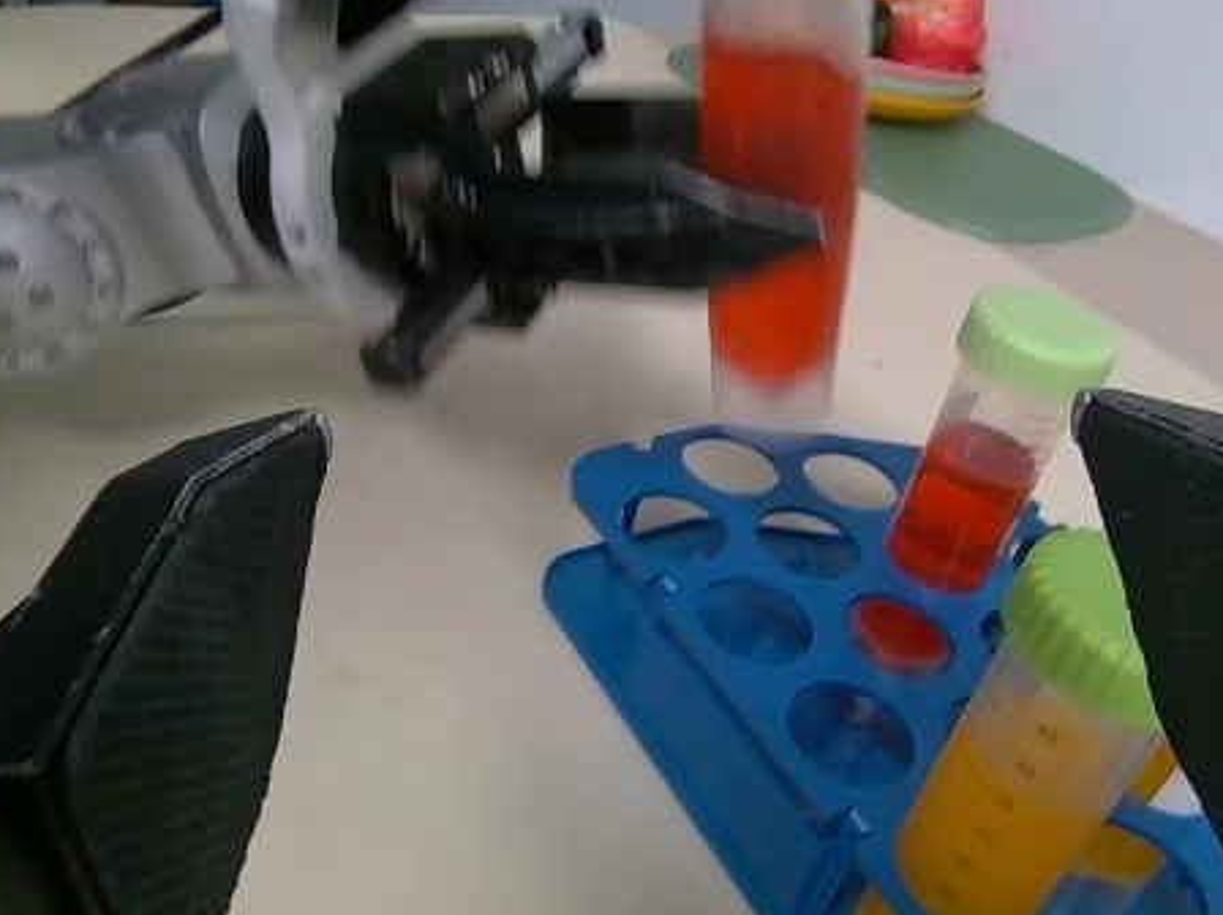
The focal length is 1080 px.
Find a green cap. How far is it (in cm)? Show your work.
Pixel: (1066, 616)
Edges: (1044, 537), (1092, 710)
Span in the image = sqrt((1092 - 1044)**2 + (710 - 537)**2) = 180 px
Physical span ~ 2.7 cm
Depth = focal length * physical span / span in the image = 1080 * 2.7 / 180 = 16.2 cm
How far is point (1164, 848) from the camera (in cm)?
22.6
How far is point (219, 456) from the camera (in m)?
0.082
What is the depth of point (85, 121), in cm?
27.2
